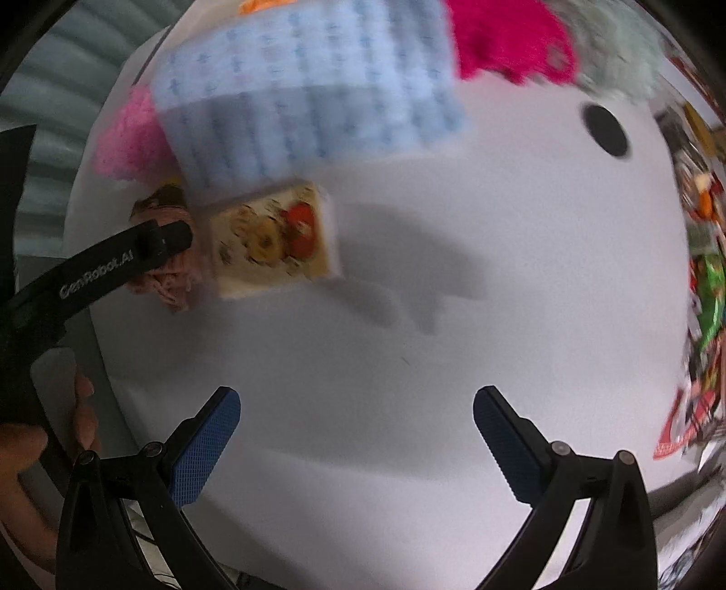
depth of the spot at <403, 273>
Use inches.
5.6 inches
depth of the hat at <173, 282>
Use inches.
5.6 inches
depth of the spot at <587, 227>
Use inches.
4.8 inches
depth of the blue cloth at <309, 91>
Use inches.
5.1 inches
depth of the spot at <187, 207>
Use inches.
6.3 inches
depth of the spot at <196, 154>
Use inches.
5.4 inches
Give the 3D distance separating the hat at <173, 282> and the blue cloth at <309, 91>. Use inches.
5.6 inches
